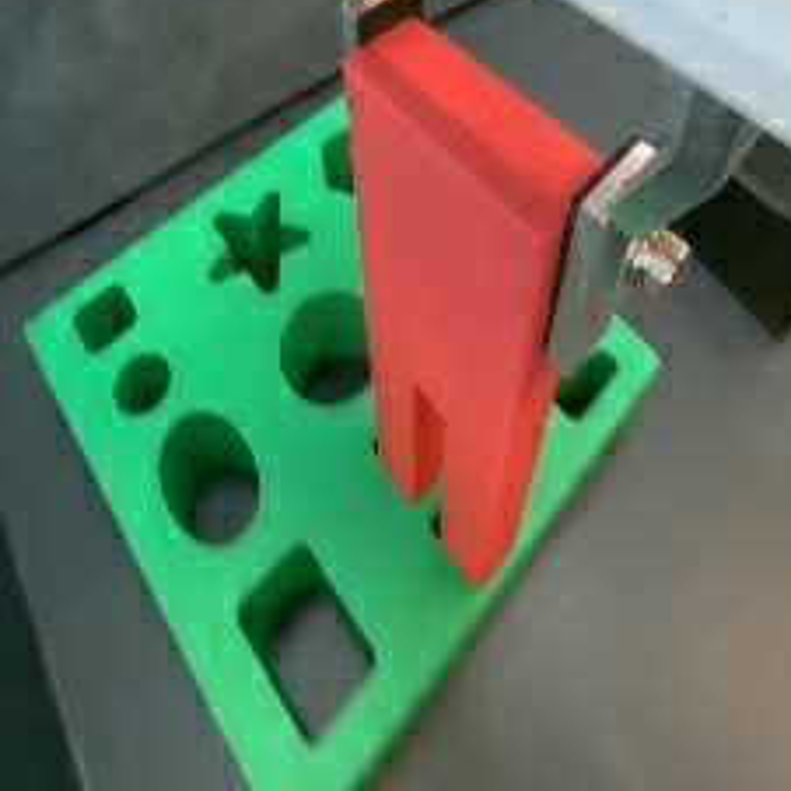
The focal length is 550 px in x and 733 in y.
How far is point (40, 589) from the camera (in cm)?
26.7
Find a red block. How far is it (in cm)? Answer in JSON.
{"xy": [463, 187], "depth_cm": 11.7}
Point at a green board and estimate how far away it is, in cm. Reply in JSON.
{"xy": [211, 351], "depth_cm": 27.1}
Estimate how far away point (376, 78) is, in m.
0.129
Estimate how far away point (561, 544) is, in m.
0.288
